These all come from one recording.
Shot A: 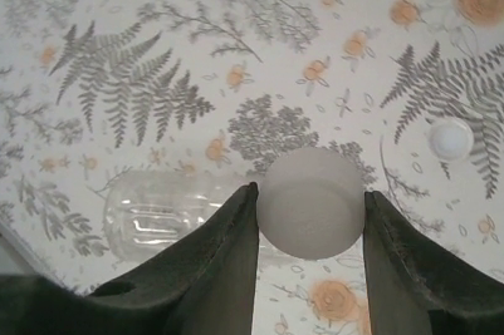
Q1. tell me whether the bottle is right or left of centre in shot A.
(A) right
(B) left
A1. (B)

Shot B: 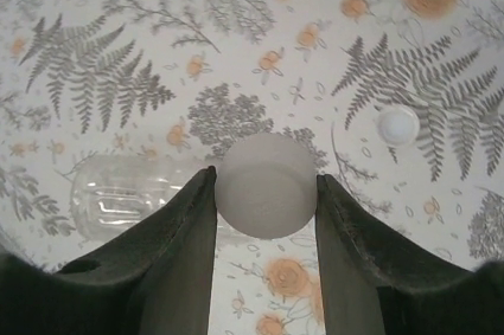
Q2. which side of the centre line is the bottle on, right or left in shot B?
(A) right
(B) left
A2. (B)

